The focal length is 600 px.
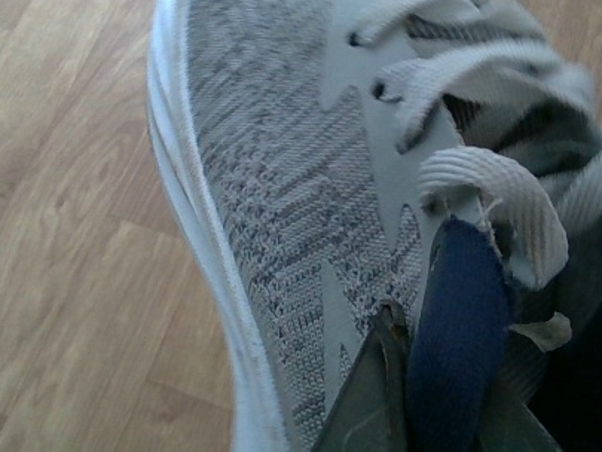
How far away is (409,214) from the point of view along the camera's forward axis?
0.104 metres

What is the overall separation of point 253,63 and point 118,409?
49.6cm

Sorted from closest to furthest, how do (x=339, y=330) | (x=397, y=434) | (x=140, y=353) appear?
(x=397, y=434) < (x=339, y=330) < (x=140, y=353)

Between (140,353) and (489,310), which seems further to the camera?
(140,353)

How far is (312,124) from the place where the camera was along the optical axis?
124mm

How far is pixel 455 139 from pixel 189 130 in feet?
0.188

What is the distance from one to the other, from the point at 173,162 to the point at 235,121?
0.74 inches

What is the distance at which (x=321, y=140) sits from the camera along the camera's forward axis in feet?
0.398

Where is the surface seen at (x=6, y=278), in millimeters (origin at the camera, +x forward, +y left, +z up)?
(627, 296, -52)

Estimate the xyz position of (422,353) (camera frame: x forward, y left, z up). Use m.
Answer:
(0.074, -0.015, -0.016)

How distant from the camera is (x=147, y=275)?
0.594 m

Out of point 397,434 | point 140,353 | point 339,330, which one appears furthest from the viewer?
point 140,353

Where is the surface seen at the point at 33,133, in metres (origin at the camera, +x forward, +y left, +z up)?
(0.677, 0.295, 0.104)

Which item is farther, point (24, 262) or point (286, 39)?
point (24, 262)

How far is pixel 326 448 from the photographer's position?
2.60 inches

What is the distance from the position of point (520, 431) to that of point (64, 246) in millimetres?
617

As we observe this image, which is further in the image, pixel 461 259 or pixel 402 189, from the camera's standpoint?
pixel 402 189

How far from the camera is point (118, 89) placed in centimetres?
67.4

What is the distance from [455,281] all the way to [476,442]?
0.020 m

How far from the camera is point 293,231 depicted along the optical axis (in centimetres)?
11.6

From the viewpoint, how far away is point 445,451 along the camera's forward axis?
0.226 feet

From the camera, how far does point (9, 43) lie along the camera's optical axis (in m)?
0.726

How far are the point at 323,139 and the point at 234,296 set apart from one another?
0.119ft
